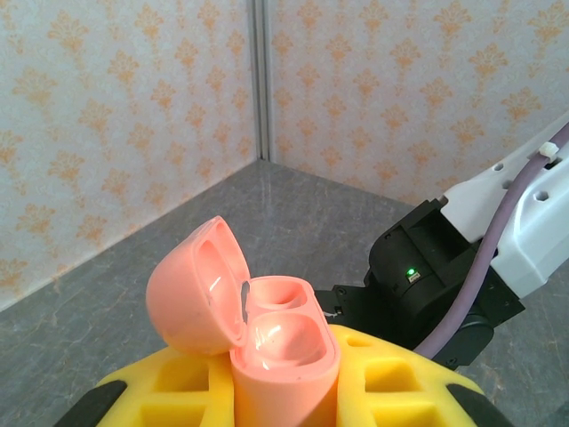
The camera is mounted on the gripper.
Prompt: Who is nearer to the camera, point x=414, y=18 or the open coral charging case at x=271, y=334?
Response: The open coral charging case at x=271, y=334

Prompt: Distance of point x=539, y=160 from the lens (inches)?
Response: 7.2 inches

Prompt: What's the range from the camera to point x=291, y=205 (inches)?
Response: 29.3 inches

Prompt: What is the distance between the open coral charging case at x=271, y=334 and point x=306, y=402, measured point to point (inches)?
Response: 0.6 inches

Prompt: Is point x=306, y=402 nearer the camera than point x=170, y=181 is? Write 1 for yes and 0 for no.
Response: 1

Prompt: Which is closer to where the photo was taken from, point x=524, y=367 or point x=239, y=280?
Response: Point x=239, y=280

